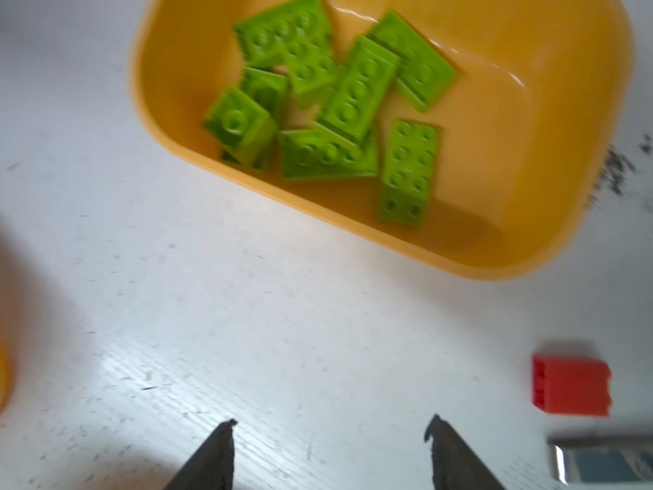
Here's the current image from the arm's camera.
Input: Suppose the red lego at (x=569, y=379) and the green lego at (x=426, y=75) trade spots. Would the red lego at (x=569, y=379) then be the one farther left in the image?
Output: yes
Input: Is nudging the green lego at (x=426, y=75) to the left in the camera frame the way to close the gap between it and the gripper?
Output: yes
